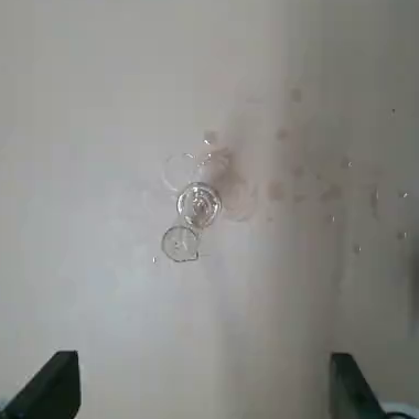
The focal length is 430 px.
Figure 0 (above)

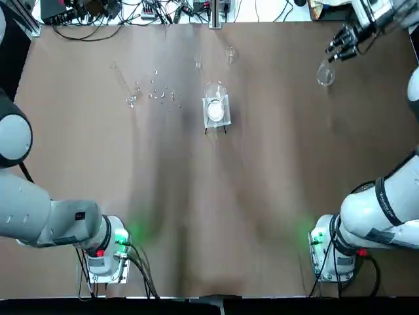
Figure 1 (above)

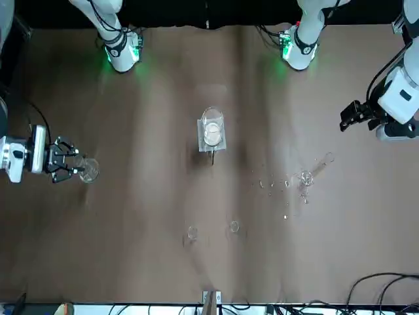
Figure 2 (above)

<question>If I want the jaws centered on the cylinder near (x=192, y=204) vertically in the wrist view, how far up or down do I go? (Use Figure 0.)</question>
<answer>1.8 centimeters up relative to the gripper axis.</answer>
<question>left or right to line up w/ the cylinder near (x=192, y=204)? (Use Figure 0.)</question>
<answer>Hmm, left.</answer>
